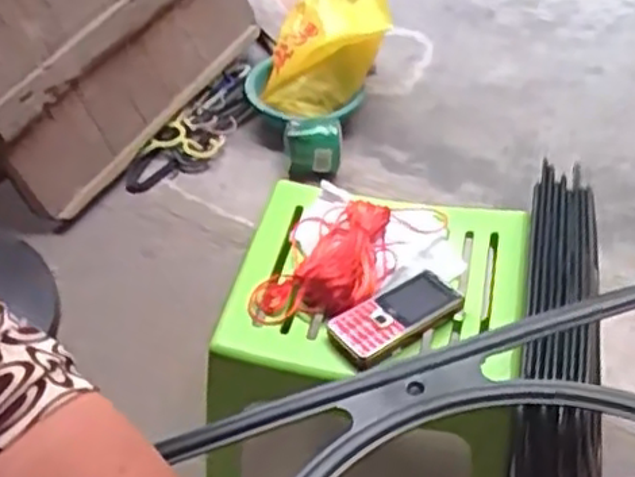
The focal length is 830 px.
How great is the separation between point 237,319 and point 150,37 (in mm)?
878

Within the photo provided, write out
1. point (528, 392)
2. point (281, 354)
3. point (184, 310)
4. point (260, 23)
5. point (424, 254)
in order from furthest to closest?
point (260, 23) → point (184, 310) → point (424, 254) → point (281, 354) → point (528, 392)

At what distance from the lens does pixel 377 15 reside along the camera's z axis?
5.339ft

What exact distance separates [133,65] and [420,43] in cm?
71.2

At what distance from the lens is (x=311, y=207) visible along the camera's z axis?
91.2 centimetres

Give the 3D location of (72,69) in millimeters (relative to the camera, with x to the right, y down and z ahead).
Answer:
(-380, -261, 1337)

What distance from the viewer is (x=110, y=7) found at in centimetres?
142.2

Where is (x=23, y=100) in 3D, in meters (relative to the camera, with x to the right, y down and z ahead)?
(-0.434, -0.202, 1.271)

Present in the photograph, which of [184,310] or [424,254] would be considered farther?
[184,310]

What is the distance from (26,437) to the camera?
0.337 meters

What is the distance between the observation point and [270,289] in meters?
0.801

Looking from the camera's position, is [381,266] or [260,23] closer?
[381,266]

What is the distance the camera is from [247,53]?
5.954 ft

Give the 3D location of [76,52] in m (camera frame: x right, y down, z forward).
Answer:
(-0.379, -0.292, 1.357)

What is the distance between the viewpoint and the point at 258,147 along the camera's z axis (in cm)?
153.3

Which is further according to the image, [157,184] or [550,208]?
[157,184]

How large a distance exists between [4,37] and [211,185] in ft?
1.279

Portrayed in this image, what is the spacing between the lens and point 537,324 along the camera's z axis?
450mm

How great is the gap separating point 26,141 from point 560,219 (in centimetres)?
80.7

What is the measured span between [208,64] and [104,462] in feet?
4.533

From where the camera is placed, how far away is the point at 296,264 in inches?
32.81

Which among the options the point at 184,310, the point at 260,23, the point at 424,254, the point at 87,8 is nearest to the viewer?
the point at 424,254

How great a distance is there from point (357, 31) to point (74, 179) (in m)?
0.627
